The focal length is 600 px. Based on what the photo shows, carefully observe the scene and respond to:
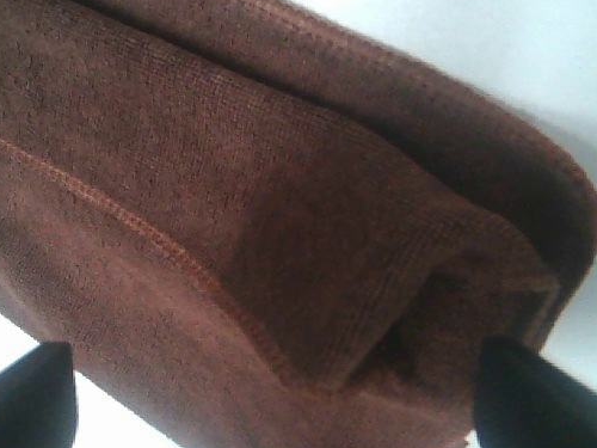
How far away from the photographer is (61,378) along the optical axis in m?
0.110

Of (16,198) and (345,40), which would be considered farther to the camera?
(16,198)

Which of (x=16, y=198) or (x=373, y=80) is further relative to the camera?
(x=16, y=198)

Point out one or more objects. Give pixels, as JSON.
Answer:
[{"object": "folded towel", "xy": [165, 190]}]

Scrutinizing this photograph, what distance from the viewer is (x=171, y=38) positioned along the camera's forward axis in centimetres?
14.7

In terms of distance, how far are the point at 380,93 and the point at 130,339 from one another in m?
0.118

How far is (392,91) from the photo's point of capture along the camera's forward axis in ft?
0.422

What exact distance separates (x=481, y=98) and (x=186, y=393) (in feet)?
0.430

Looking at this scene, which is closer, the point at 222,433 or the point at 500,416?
the point at 500,416

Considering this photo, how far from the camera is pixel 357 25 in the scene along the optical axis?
136 millimetres

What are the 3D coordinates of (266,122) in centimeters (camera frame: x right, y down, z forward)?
(-0.7, -2.3, 13.3)

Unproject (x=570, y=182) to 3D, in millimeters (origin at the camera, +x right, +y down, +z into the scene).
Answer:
(54, -8, 121)

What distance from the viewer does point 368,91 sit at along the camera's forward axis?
131 millimetres

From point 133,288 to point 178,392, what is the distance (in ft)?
0.130

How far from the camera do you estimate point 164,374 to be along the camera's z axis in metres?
0.196

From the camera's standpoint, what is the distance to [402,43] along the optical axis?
13.4cm

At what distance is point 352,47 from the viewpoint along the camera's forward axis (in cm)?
13.0
